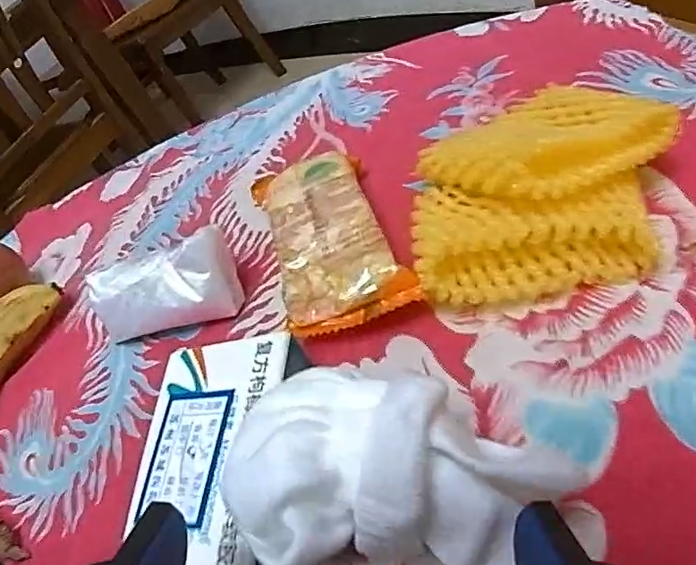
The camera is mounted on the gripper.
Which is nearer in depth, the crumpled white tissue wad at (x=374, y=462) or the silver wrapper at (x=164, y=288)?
the crumpled white tissue wad
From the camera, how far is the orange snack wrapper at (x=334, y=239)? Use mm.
roughly 200 millimeters
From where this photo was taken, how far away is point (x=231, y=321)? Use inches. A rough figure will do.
roughly 9 inches
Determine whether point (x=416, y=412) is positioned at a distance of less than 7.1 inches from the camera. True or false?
true
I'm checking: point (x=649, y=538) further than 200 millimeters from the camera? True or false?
false
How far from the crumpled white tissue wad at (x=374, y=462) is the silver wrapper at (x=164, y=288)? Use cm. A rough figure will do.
roughly 14 centimeters
